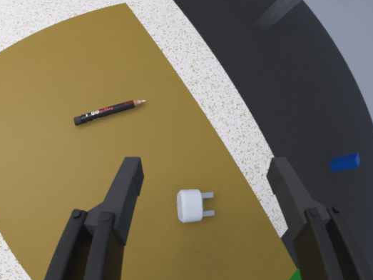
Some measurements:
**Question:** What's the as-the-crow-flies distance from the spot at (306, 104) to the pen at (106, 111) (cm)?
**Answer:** Roughly 183.3 centimeters in a straight line.

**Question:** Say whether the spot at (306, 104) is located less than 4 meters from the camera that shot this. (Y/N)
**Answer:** Y.

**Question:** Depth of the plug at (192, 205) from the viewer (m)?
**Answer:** I'd say 0.204 meters.

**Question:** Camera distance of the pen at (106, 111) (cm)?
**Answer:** 20.7 centimeters, roughly.

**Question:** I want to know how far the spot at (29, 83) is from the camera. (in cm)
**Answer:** Close to 18.3 centimeters.

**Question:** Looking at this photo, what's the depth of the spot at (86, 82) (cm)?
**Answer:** Depth: 21.4 centimeters.

